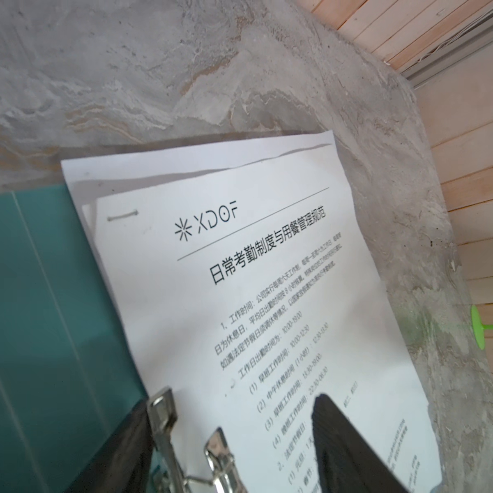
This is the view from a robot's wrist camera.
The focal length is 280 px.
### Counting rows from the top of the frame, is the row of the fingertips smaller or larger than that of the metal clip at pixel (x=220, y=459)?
smaller

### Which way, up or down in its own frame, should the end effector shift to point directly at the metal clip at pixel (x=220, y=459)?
down

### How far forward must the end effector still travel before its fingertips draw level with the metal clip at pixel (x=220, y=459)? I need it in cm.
about 0.8 cm

